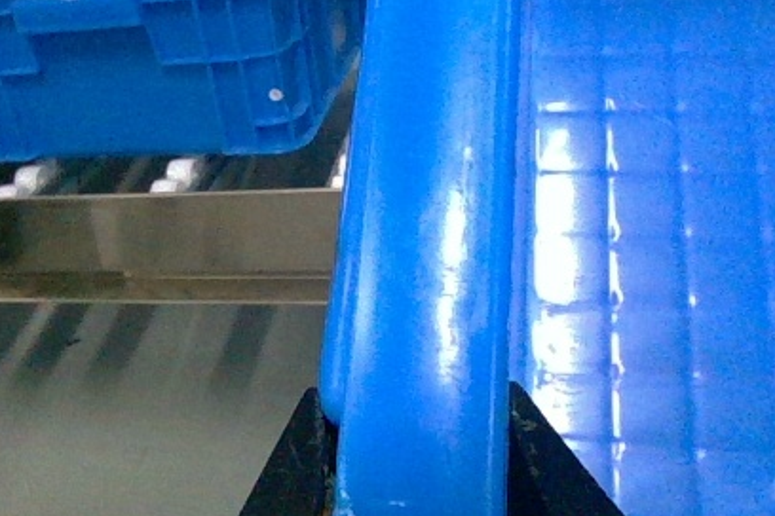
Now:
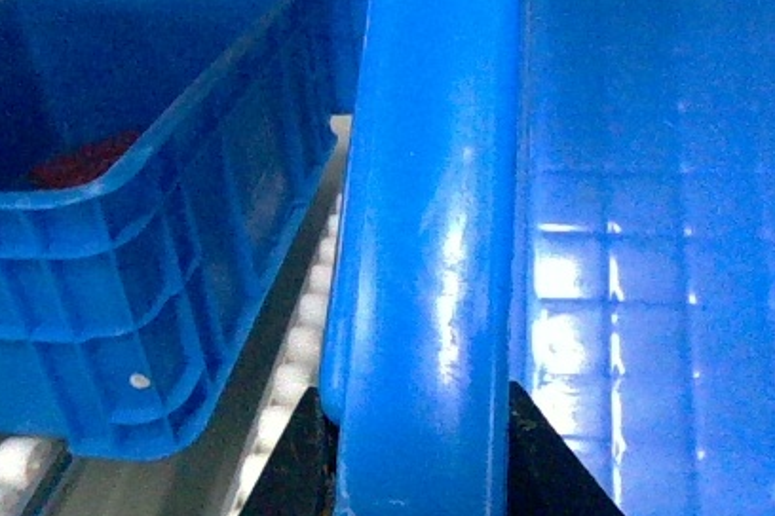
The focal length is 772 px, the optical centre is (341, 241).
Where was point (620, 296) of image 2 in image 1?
moved
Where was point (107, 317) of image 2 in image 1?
[261, 42]
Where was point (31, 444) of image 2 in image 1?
[190, 162]
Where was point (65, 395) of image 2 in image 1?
[224, 108]
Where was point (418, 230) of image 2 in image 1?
moved
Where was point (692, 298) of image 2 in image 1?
moved
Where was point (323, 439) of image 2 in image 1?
on the gripper
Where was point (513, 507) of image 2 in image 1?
on the gripper
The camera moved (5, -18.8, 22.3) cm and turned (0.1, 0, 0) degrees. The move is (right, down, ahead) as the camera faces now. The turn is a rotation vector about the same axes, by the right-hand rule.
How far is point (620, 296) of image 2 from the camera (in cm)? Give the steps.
Same point in image 1: it moved, so can't triangulate
Depth ≈ 22.6 cm
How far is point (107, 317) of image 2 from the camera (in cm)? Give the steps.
Same point in image 1: (261, 42)
Lens distortion: small
Corrected for the turn = (261, 42) rotated by (-0.1, 0, 0) degrees = (261, 43)
Parallax in y = 43 - 317 = -274 px
Pixels from centre = 43 - 241 = -198 px
Depth = (focal length · move down - pixels from centre · move ahead) / parallax = (772 · (-18.8) - (-198) · 22.3) / (-274) = (-14513.6 - (-4415.4)) / (-274) = -10098.2 / (-274) = 36.9 cm
